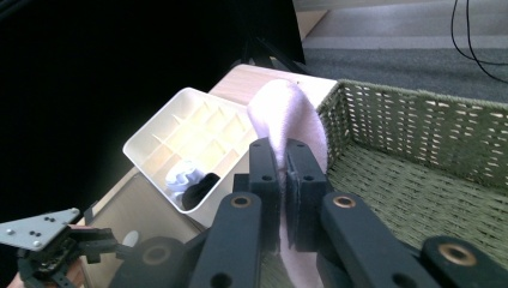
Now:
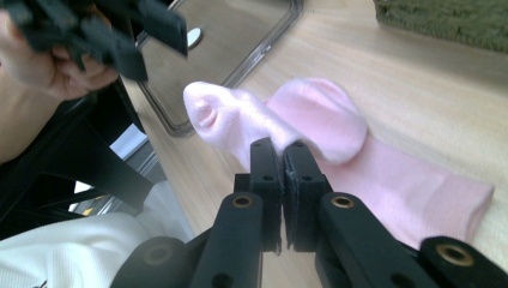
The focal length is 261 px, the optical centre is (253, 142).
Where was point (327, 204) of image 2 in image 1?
on the gripper
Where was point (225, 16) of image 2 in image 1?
[158, 224]
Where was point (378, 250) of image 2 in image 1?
on the gripper
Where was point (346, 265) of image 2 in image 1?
on the gripper
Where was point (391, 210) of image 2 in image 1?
out of view
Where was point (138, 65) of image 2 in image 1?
moved
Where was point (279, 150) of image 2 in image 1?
moved
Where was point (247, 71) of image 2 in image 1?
out of view
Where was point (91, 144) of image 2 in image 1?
out of view
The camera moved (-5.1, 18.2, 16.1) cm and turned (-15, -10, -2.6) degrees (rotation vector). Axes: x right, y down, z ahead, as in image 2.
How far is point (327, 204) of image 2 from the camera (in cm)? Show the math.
In image 1: it moves with the camera, so can't triangulate
Depth by eye: about 6.9 cm
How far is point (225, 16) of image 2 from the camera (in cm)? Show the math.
In image 1: (158, 224)
Lens distortion: small
Without the rotation = (158, 224) rotated by (15, 10, 2.6) degrees = (208, 148)
Parallax in y = 148 - 16 = 132 px
Pixels from centre = 148 - 142 = 6 px
Depth = (focal length * move down - pixels from centre * move ahead) / parallax = (261 * 18.2 - 6 * 16.1) / 132 = (4750.2 - 96.6) / 132 = 4653.6 / 132 = 35.3 cm
